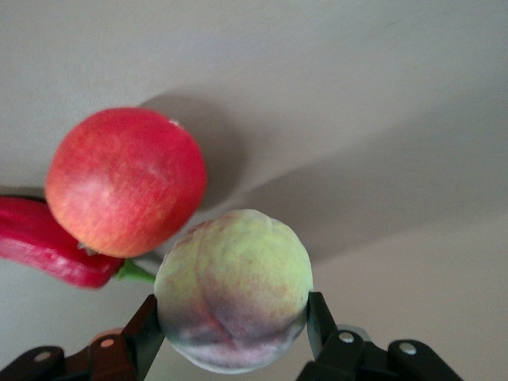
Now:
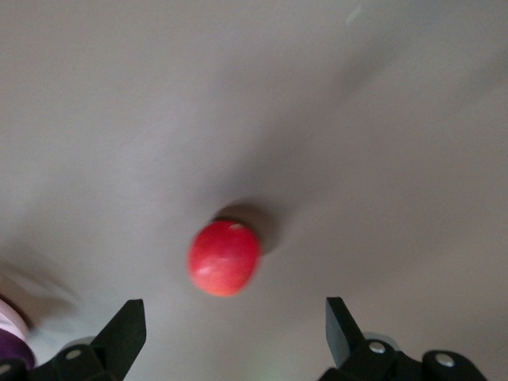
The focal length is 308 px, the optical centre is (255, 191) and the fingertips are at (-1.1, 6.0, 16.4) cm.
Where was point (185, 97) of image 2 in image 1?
out of view
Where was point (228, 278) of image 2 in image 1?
[138, 208]
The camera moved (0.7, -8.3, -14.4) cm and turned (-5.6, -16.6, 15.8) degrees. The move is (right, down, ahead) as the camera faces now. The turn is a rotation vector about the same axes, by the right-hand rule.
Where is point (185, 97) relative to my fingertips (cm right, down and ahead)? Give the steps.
Match in image 1: out of view, so can't triangulate
Estimated depth ≈ 27.9 cm
Right of the camera = (x − centre x) × depth ÷ focal length = (185 − 255) × 27.9 ÷ 308 = -6.3 cm
Down from the camera = (y − centre y) × depth ÷ focal length = (97 − 191) × 27.9 ÷ 308 = -8.5 cm
From the fingertips = (right, down, depth) − fingertips = (-6.3, -8.5, 27.9) − (-1.1, 6.0, 16.4) = (-5.2, -14.5, 11.5) cm
Between the fingers? no
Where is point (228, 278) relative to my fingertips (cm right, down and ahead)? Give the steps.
Match in image 1: (138, 208)
Lens distortion: small
Without the rotation = (138, 208) rotated by (5.6, 16.6, -15.8) degrees = (236, 195)
Shift in y = 195 − 278 = -83 px
Pixels from centre = 195 − 191 = 4 px
Depth = (focal length × move down − pixels from centre × move ahead) ÷ shift = (308 × (-8.3) − 4 × (-14.4)) ÷ (-83) = (-2556.4 − (-57.6)) ÷ (-83) = -2498.8 ÷ (-83) = 30.1 cm
Right of the camera = (x − centre x) × depth ÷ focal length = (228 − 255) × 30.1 ÷ 308 = -2.6 cm
Down from the camera = (y − centre y) × depth ÷ focal length = (278 − 191) × 30.1 ÷ 308 = 8.5 cm
From the fingertips = (right, down, depth) − fingertips = (-2.6, 8.5, 30.1) − (-1.1, 6.0, 16.4) = (-1.5, 2.5, 13.7) cm
Between the fingers? no
